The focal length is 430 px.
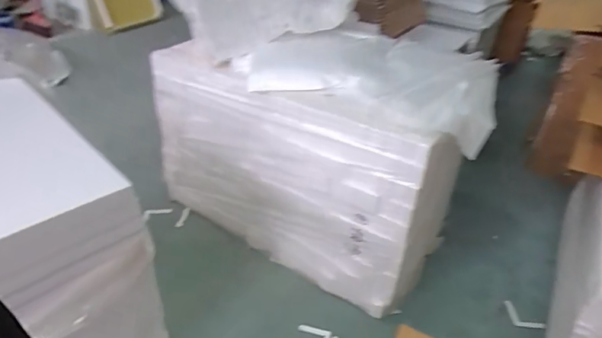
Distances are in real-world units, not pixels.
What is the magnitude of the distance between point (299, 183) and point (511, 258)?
1.118 m

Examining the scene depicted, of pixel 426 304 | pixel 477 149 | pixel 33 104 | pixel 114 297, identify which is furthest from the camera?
pixel 426 304

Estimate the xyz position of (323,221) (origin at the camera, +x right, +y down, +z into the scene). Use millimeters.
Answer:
(84, 198, 1600)

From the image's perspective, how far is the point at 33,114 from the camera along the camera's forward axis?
120.3 centimetres

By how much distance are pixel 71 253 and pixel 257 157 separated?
0.865m

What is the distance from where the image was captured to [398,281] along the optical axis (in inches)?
60.29

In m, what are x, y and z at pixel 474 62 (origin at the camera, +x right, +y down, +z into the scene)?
(0.676, -0.417, 1.666)

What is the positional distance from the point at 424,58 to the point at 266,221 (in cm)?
89.4

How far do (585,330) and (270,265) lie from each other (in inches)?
44.67

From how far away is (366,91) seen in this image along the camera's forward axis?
136.7cm

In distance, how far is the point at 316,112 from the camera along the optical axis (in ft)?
4.531

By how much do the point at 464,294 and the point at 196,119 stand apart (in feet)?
4.356

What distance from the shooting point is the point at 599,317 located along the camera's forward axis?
3.744 feet

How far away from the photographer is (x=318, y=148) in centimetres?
143.2

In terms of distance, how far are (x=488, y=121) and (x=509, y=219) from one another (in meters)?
1.135

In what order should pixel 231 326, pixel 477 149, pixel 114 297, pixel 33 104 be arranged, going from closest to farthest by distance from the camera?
pixel 114 297 < pixel 33 104 < pixel 477 149 < pixel 231 326

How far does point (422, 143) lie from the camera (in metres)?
1.253

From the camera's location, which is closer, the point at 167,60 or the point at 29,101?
the point at 29,101

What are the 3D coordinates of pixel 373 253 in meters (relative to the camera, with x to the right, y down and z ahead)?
(0.259, 0.300, 1.524)

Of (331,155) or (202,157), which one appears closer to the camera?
(331,155)

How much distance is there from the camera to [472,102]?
1.439 m

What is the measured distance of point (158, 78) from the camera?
5.567ft
